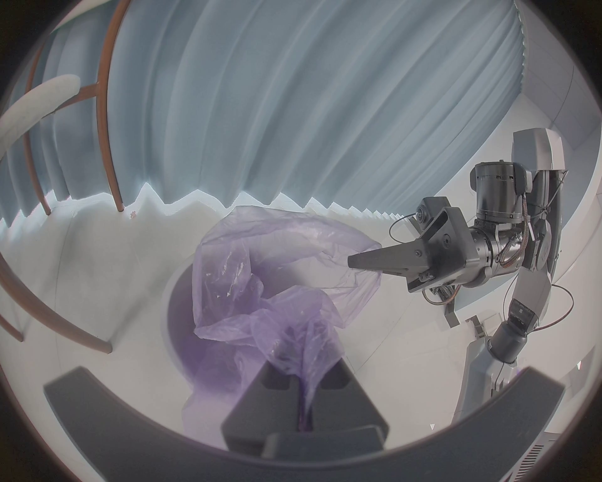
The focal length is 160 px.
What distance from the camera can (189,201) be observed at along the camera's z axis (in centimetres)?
52.7

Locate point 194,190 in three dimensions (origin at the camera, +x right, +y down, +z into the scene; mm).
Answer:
(-409, -195, 546)

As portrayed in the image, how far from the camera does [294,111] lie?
427mm

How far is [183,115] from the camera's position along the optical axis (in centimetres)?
28.5

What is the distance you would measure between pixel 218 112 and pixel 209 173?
20.9 cm

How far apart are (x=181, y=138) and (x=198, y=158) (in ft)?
0.383

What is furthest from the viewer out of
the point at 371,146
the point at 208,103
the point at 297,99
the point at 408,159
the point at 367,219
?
the point at 367,219

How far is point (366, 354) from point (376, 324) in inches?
6.02

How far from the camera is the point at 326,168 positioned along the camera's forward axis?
658 mm

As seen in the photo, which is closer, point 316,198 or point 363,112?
point 363,112

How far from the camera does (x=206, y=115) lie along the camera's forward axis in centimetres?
35.3

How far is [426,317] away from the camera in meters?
0.860

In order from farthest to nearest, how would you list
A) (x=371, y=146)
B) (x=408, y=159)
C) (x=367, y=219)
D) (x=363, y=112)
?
(x=367, y=219) → (x=408, y=159) → (x=371, y=146) → (x=363, y=112)

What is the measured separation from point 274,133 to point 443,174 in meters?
1.832

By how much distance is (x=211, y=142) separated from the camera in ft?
1.387

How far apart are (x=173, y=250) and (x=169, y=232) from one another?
6.9 cm

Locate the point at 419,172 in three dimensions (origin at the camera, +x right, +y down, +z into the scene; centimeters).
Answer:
(94.3, -55.3, 106.4)

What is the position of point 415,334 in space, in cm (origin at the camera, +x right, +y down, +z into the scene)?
(63.2, 51.2, 70.5)

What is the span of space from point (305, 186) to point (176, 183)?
52.5cm

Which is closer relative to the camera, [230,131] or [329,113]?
[230,131]

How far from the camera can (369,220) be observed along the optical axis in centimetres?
122.7

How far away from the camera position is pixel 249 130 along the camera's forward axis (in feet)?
1.234

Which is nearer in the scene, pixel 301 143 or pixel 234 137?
pixel 234 137
